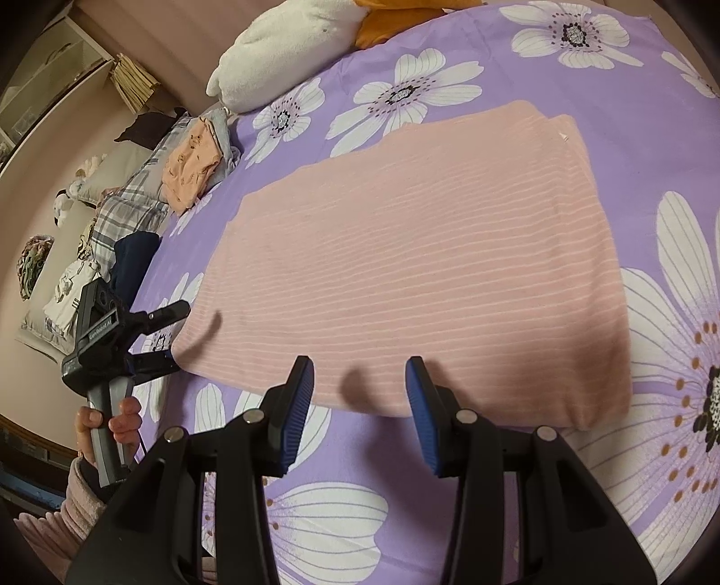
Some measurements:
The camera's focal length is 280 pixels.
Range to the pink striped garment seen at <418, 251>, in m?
0.163 m
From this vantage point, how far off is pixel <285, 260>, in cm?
23.7 cm
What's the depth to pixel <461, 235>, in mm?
149 mm
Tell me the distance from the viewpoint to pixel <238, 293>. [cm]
25.1 cm
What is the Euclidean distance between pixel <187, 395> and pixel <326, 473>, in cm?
20.3 cm
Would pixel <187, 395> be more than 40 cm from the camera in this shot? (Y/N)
N
